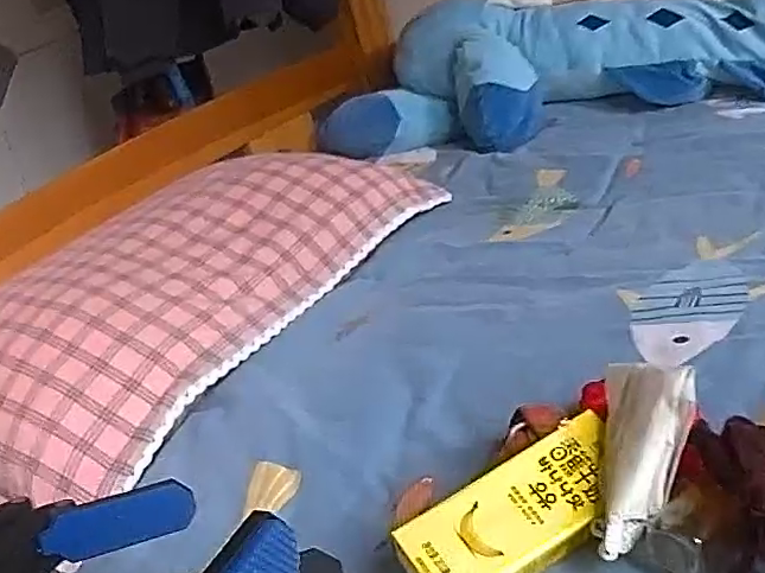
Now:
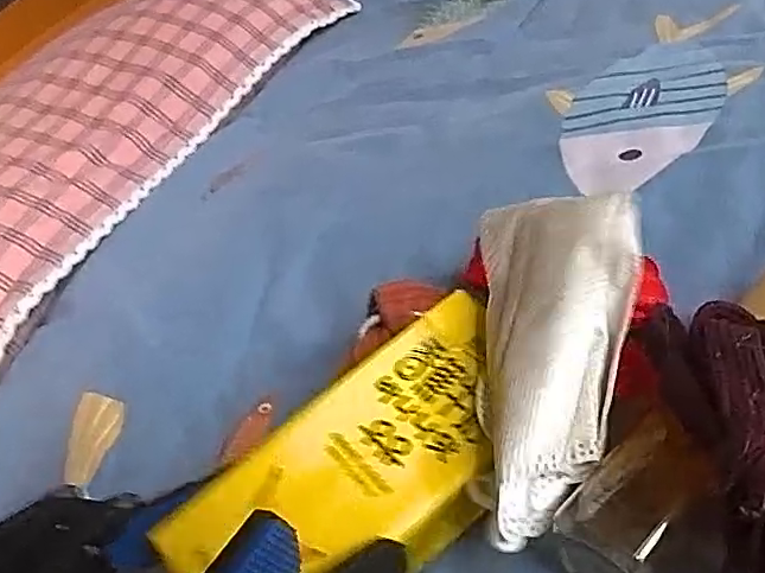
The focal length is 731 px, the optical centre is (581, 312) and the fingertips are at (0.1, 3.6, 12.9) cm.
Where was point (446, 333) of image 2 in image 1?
[580, 436]
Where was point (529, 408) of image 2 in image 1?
[627, 483]
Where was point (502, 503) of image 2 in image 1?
[608, 534]
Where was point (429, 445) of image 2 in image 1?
[568, 500]
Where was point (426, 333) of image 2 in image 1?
[568, 434]
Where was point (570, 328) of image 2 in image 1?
[653, 439]
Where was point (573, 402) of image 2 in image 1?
[651, 481]
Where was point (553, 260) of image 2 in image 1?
[652, 390]
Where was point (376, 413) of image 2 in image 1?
[538, 478]
